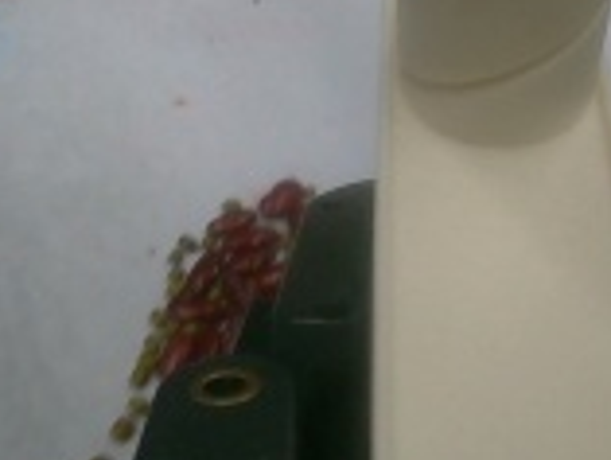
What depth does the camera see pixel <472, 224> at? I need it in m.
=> The depth of pixel <472, 224> is 0.087 metres.
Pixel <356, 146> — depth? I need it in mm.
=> Along the camera's viewing axis, pixel <356, 146> is 277 millimetres out.
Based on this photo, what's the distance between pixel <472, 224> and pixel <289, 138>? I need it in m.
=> A straight line from pixel <472, 224> to pixel <289, 138> would be 0.190 metres long.
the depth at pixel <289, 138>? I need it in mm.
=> Pixel <289, 138> has a depth from the camera of 274 millimetres.
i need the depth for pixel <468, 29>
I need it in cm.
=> The estimated depth of pixel <468, 29> from the camera is 9.0 centimetres.
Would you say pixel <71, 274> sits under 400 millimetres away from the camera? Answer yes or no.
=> yes
